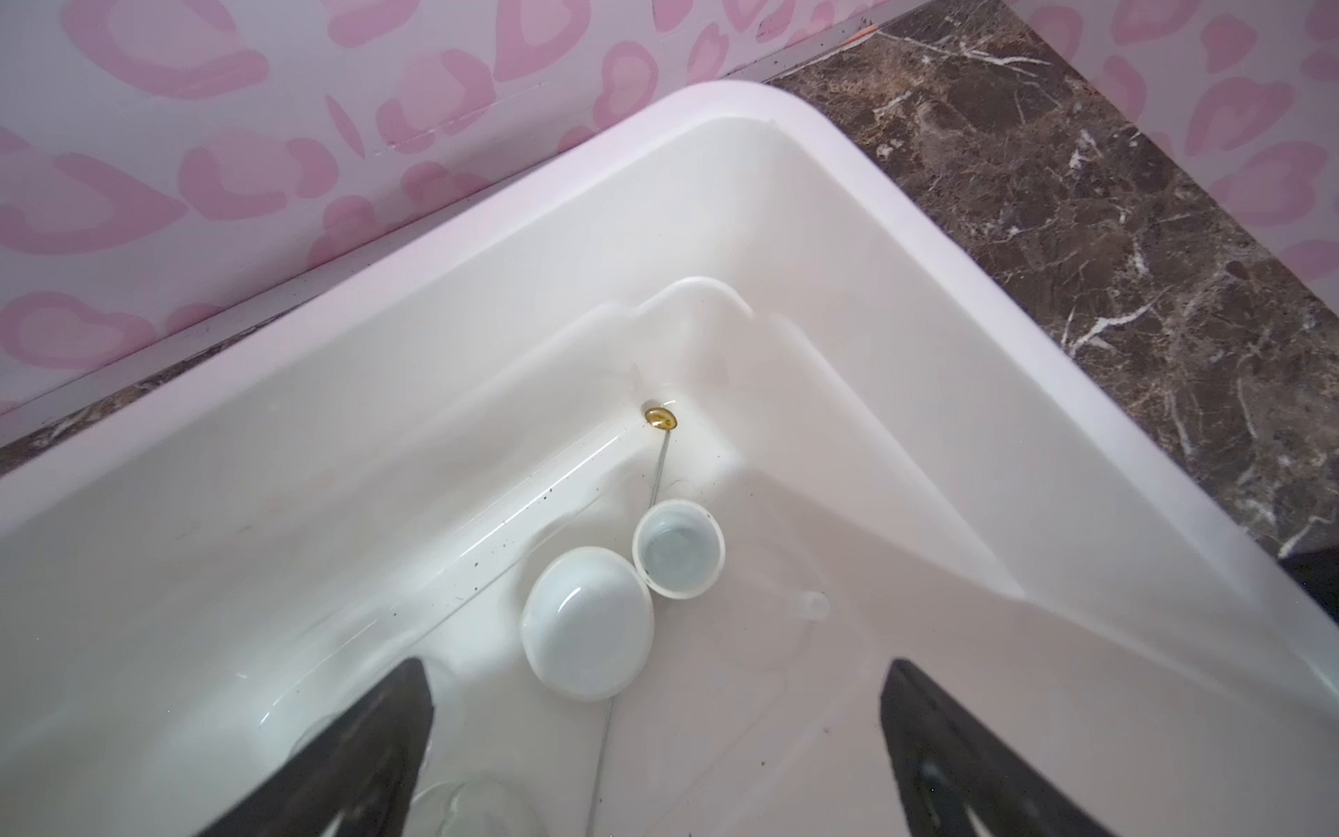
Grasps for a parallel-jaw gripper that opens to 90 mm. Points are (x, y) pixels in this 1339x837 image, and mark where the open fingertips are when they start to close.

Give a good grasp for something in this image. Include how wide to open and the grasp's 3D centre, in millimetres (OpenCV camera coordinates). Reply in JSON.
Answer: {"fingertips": [[563, 528], [675, 645]], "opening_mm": 82, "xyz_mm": [-18, 84, 249]}

